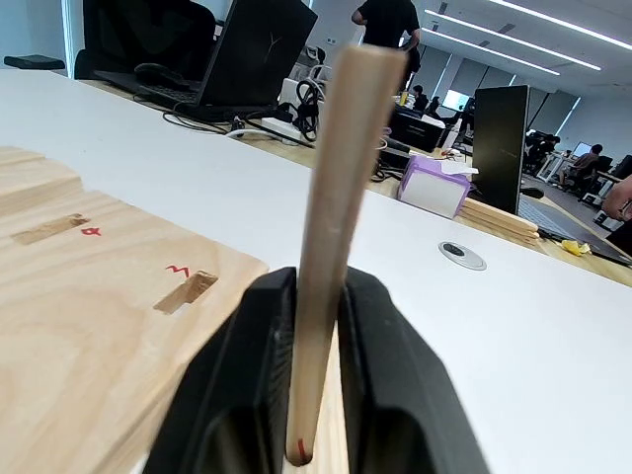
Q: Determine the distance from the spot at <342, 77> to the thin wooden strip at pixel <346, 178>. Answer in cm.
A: 2.1 cm.
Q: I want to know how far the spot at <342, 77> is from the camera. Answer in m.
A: 0.063 m.
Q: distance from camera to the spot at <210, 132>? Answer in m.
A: 0.486 m.
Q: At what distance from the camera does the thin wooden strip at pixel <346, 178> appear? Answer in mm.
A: 71 mm.
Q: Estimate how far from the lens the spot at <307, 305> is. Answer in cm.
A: 8.3 cm.
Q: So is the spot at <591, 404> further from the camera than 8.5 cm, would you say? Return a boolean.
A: True
